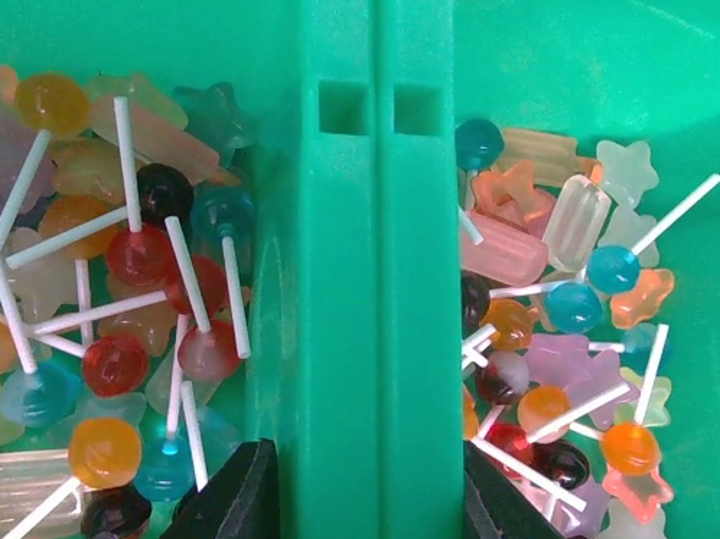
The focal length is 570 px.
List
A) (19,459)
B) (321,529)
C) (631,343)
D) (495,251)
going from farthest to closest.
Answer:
(631,343) → (495,251) → (19,459) → (321,529)

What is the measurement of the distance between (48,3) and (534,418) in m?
0.157

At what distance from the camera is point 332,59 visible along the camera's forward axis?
8.1 centimetres

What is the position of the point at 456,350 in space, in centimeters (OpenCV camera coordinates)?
(1.4, 1.1, 7.9)

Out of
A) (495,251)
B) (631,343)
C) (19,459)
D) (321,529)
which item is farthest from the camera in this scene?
(631,343)

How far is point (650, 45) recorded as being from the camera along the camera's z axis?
138 millimetres

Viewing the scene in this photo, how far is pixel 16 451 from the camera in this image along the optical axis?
0.131 metres

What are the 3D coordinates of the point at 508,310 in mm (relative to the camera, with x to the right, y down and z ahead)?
(43, 12, 163)

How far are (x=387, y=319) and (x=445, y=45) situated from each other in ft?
0.140

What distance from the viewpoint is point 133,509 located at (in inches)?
5.25

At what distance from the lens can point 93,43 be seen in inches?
5.05

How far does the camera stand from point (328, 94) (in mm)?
81

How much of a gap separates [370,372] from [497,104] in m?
0.112

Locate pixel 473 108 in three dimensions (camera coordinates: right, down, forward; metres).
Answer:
(0.033, -0.047, 0.164)

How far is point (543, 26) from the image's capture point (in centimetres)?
12.9

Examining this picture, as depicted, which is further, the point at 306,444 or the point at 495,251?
the point at 495,251

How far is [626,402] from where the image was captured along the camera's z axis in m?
0.183

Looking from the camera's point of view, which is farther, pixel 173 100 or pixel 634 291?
pixel 634 291

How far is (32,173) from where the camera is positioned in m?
0.131

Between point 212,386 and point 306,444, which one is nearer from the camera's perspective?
point 306,444

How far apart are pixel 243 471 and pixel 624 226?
15.3cm

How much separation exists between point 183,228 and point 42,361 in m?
0.047

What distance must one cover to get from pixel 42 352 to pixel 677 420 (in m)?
0.193
